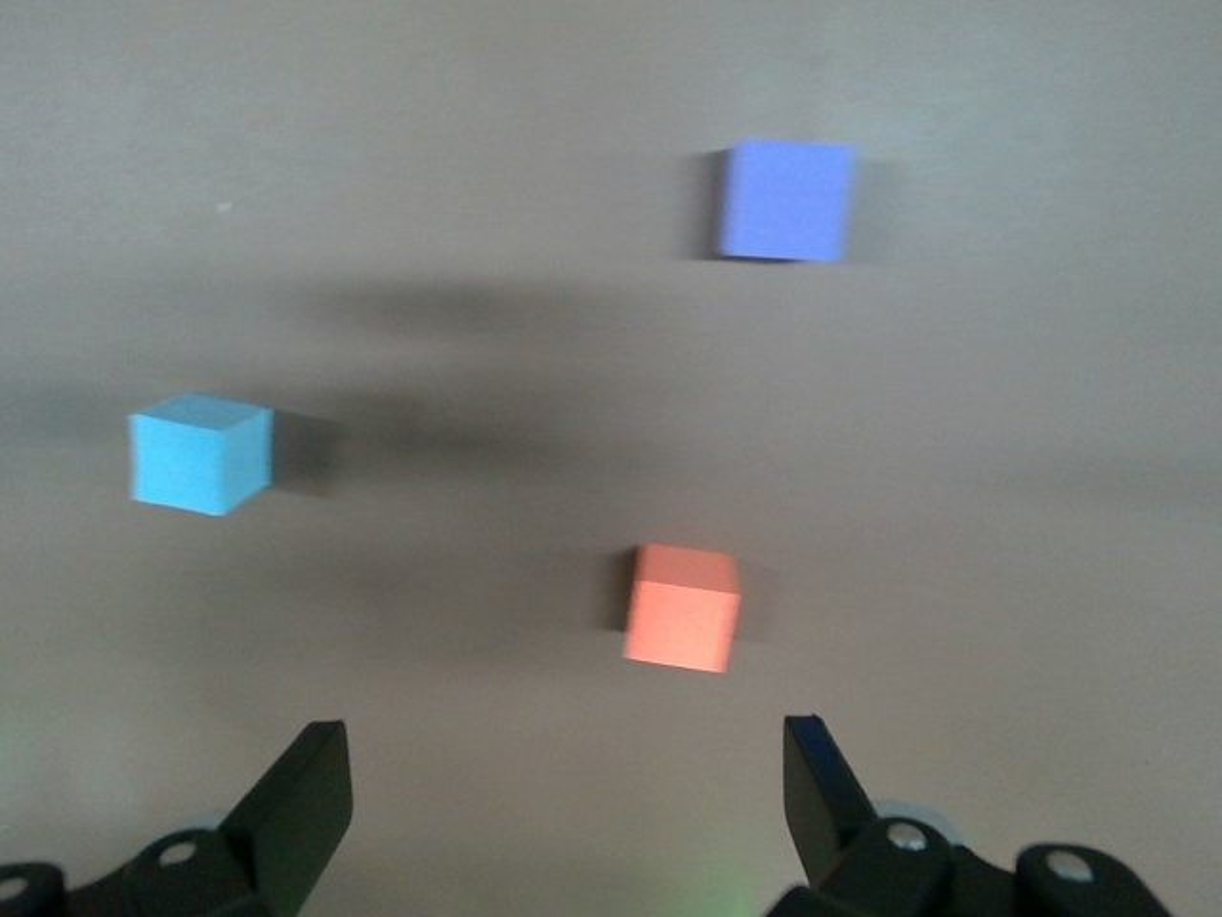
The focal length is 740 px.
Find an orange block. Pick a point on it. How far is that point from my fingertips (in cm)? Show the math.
Where the fingertips would meet: pixel (567, 730), depth ≈ 16.4 cm
Orange block: pixel (682, 606), depth ≈ 48.1 cm
Ahead = object depth - fingertip depth = 48.1 - 16.4 = 31.7 cm
Right of the fingertips ≈ 5.4 cm
Down from the fingertips ≈ 3.5 cm
Straight-line distance = √(ahead² + right² + down²) = √(31.7² + 5.4² + 3.5²) = 32.3 cm
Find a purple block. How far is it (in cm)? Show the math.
Pixel: (787, 201)
Edge pixels: (782, 261), (789, 143)
Size in the image = √((789 - 782)² + (261 - 143)²) = 118 px
Real size ≈ 6.1 cm
Depth = focal length · real size / size in the image = 740 · 6.1 / 118 = 38.3 cm
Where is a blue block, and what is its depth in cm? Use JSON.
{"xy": [201, 451], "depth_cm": 46.7}
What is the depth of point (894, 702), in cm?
56.2
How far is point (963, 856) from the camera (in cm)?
10.5
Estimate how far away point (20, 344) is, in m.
0.515
